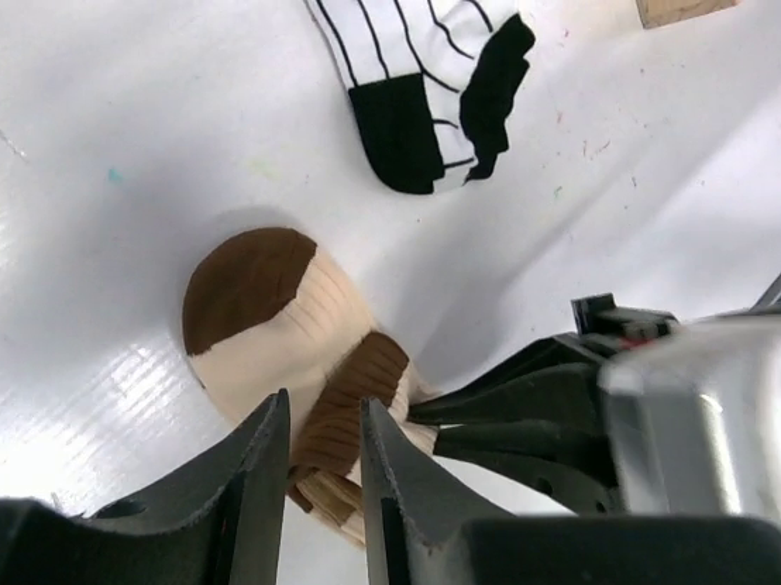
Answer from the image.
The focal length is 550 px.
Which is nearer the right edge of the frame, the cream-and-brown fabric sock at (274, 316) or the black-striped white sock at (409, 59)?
the black-striped white sock
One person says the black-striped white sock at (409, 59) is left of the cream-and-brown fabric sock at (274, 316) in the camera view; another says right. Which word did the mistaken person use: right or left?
left
